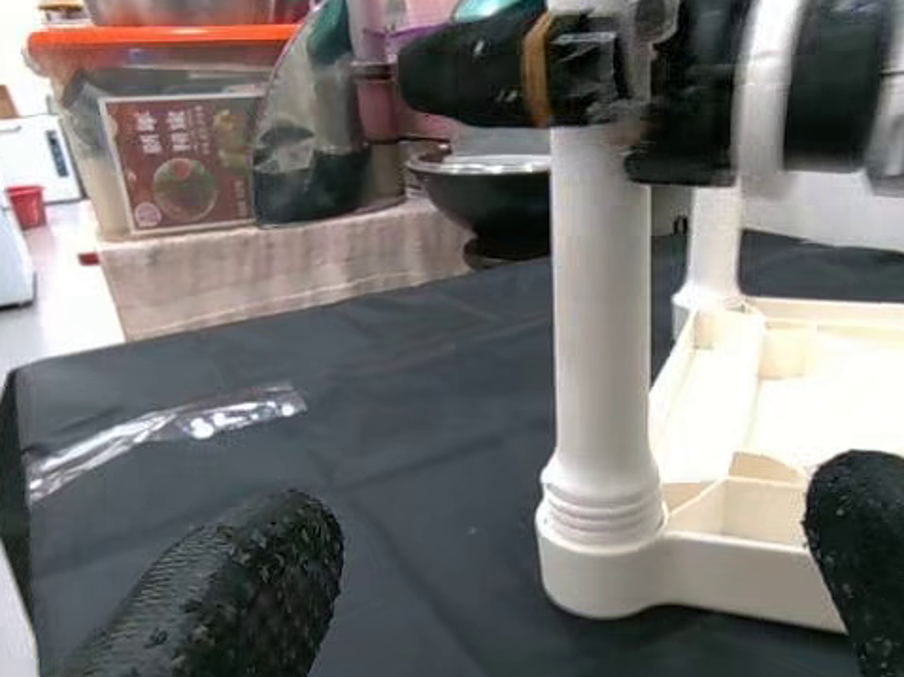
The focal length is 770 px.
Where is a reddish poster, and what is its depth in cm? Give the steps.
Position in the image: (182, 146)
Edge pixels: (180, 97), (187, 229)
Apparent span = √((187 − 180)² + (229 − 97)²) = 132 px
Physical span ≈ 17.1 cm
Depth = focal length × physical span / apparent span = 770 × 17.1 / 132 = 99.8 cm
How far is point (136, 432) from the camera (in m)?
0.47
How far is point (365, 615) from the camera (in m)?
0.31
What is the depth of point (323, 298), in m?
1.16
